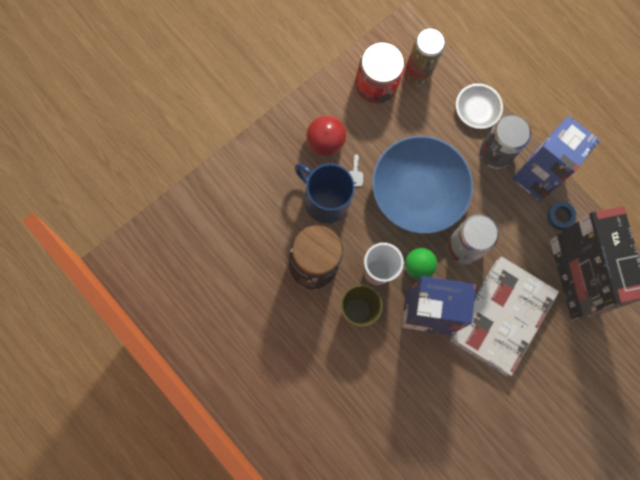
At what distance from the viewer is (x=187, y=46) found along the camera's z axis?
2.686 meters

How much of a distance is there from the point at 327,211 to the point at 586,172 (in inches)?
54.19

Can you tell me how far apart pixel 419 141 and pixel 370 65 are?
0.542 feet

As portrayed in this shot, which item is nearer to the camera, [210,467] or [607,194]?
[210,467]

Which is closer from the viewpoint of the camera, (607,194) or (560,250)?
(560,250)

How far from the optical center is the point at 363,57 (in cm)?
160.4

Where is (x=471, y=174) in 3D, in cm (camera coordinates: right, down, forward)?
(28.3, -12.3, 167.6)

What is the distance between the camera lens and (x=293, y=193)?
5.408ft

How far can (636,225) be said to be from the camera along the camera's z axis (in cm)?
264.9

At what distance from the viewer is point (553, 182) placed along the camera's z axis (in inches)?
61.74

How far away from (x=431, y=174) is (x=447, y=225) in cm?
11.9

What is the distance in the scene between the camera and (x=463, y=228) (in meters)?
1.527

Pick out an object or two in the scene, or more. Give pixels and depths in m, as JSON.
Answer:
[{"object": "can", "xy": [424, 55], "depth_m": 1.584}]

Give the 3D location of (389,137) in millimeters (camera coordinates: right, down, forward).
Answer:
(130, -192, 1683)

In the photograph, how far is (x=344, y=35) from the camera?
2724 millimetres

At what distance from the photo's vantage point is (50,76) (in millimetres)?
2641

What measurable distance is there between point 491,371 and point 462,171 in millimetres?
365

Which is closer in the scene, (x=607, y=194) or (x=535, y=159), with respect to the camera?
(x=535, y=159)
